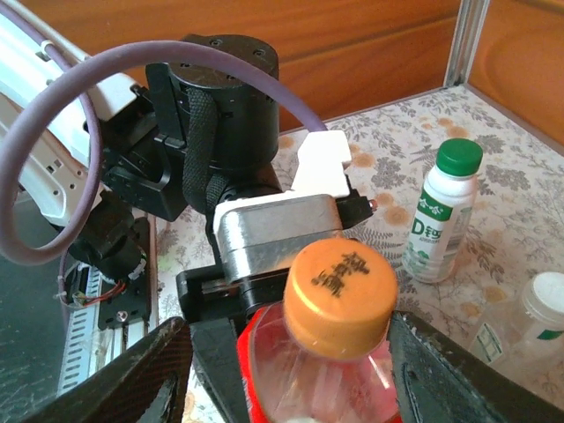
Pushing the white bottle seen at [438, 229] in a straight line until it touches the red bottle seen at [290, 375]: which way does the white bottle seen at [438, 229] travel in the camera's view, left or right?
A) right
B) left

B)

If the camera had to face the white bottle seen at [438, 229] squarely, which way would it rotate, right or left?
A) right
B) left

A)

